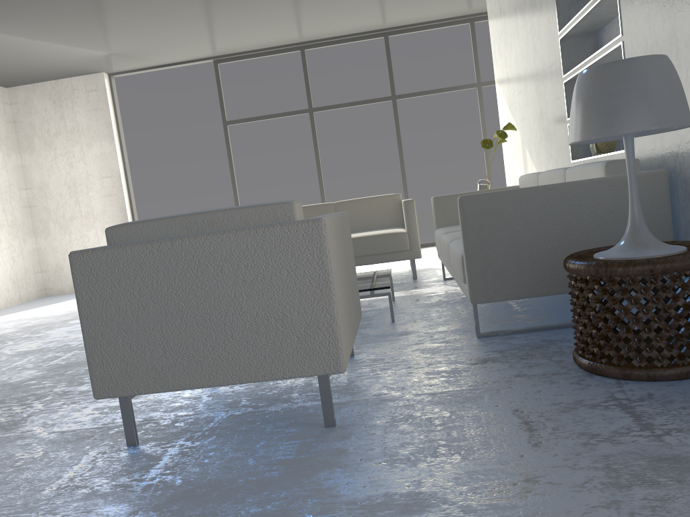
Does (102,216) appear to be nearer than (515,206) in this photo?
No

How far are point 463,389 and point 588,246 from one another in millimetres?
882

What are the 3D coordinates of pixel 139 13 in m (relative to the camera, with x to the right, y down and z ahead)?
(-1.78, -2.13, 5.18)

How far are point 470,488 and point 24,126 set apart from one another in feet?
24.0

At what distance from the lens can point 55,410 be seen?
226cm

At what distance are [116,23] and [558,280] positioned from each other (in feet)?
15.5

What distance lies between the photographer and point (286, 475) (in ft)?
4.69

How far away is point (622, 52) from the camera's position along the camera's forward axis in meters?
2.63

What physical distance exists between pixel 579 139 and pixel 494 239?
2.11ft

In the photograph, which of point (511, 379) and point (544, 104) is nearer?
point (511, 379)

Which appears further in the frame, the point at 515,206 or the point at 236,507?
the point at 515,206

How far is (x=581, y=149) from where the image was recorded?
3.58m

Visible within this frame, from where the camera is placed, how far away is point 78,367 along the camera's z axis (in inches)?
116

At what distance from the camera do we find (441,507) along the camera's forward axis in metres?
1.19

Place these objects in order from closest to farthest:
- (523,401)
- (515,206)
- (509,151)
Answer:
(523,401), (515,206), (509,151)

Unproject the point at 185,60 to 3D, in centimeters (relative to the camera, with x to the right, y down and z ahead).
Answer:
(-183, -227, 685)

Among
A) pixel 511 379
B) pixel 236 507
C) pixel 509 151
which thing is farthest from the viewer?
pixel 509 151

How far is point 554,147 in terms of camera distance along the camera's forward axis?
12.9ft

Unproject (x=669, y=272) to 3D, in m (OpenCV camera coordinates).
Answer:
(0.90, 0.04, 1.67)

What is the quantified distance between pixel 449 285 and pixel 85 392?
2.35 metres

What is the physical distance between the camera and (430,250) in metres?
6.47

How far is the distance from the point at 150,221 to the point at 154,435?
2.16 ft

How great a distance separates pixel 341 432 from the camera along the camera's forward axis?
1652 millimetres
